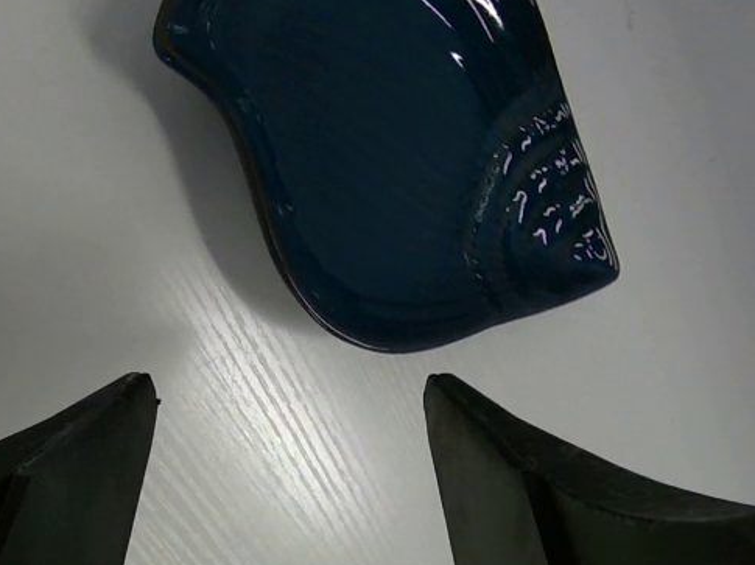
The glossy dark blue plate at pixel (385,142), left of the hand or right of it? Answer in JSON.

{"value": "right"}

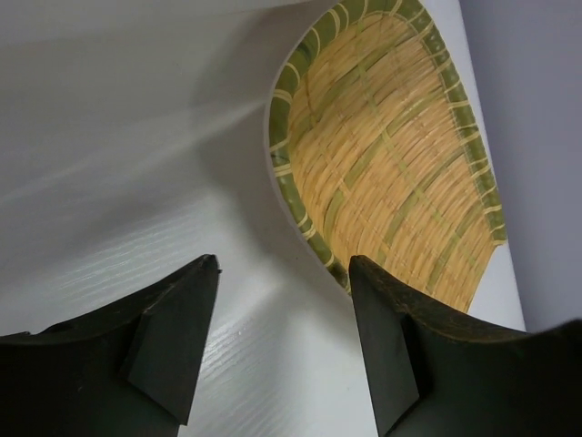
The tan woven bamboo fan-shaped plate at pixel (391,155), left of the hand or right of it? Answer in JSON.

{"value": "right"}

